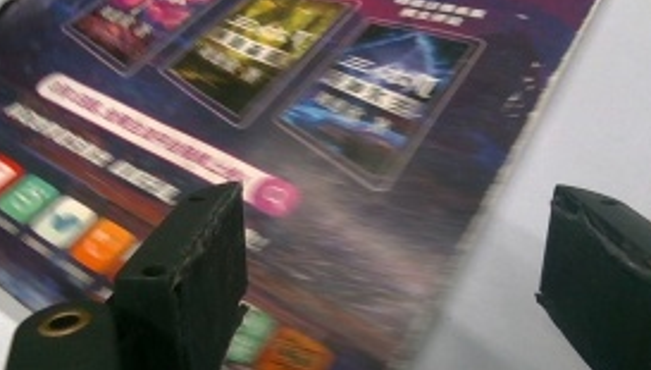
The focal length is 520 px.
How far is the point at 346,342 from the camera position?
0.116 meters

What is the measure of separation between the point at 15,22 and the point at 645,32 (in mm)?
228

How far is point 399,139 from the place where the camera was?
5.89 inches

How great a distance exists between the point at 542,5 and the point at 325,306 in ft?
0.441

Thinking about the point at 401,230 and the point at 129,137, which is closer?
the point at 401,230

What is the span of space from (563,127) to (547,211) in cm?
3.2

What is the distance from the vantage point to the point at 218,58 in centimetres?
17.7

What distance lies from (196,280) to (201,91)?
10.5cm

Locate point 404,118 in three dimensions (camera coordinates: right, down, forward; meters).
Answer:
(0.024, -0.020, 0.154)

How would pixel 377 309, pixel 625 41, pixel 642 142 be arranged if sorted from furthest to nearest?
pixel 625 41, pixel 642 142, pixel 377 309

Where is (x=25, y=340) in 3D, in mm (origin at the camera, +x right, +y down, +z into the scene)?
(-36, 18, 62)

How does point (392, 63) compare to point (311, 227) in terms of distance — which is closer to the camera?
point (311, 227)

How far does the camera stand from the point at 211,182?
146 millimetres

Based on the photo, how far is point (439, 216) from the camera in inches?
5.28

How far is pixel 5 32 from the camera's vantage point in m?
0.195

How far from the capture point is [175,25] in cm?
19.0

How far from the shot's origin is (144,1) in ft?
0.656

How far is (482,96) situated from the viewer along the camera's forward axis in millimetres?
158

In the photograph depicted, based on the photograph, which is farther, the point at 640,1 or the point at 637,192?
the point at 640,1

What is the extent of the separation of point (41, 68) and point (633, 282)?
18.6cm

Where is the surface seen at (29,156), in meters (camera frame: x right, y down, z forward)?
(-0.087, -0.008, 0.157)

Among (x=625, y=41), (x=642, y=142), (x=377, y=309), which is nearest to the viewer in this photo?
(x=377, y=309)

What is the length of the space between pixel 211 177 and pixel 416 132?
0.060 metres
